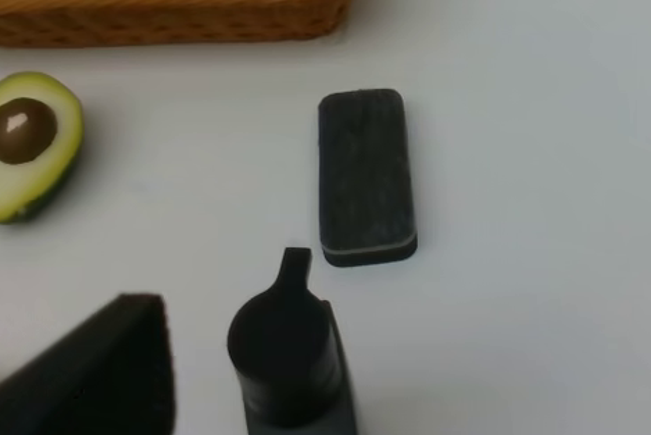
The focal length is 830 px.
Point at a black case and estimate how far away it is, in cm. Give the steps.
Location: (367, 211)
Endpoints: (319, 182), (409, 173)
Size in the image = √((409 - 319)² + (182 - 173)²) = 90 px
True size ≈ 4.8 cm
Depth = focal length · true size / size in the image = 830 · 4.8 / 90 = 44.3 cm
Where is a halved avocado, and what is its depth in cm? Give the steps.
Location: (38, 111)
Endpoints: (39, 74), (39, 209)
Size in the image = 209 - 74 = 135 px
True size ≈ 7.4 cm
Depth = focal length · true size / size in the image = 830 · 7.4 / 135 = 45.5 cm
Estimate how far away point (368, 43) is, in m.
0.54
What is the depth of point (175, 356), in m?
0.40
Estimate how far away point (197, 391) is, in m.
0.39
